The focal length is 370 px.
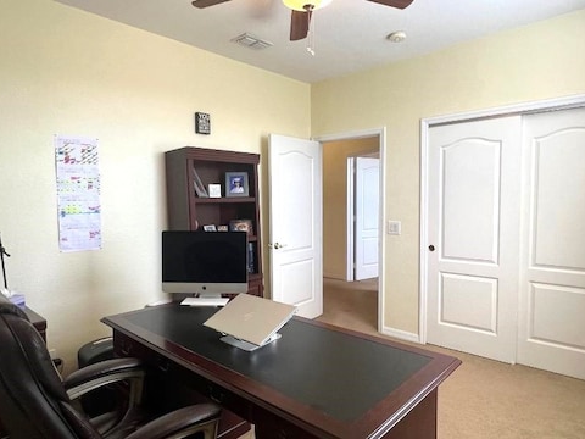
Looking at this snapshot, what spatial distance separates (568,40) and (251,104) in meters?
2.50

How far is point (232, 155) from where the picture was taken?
10.0ft

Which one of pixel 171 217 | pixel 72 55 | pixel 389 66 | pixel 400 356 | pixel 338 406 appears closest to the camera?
pixel 338 406

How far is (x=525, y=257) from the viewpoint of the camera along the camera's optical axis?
117 inches

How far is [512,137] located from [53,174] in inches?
131

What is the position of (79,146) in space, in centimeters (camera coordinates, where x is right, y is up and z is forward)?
(-143, 49, 248)

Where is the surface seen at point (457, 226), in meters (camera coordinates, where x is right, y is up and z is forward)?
(1.42, -0.06, 3.27)

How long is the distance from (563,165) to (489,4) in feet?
4.12

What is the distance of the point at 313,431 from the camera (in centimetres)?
102

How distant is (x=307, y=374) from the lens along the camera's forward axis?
1.31 meters

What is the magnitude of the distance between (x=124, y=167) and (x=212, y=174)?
75 cm

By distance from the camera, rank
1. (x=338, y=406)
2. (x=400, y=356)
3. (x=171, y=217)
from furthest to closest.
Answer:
(x=171, y=217) → (x=400, y=356) → (x=338, y=406)

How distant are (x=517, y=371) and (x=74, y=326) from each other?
3262mm

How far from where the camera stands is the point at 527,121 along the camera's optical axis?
115 inches

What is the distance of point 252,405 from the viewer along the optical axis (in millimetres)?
1216

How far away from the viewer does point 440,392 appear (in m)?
2.65

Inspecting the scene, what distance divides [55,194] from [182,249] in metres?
0.92

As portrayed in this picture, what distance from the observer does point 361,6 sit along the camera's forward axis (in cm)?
246

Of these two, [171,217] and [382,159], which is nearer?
[171,217]

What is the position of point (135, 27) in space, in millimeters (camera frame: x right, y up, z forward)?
(-1148, 1405, 2714)

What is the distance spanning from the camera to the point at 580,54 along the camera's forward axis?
8.59 ft

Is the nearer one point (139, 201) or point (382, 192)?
point (139, 201)

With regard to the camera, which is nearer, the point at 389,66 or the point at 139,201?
the point at 139,201
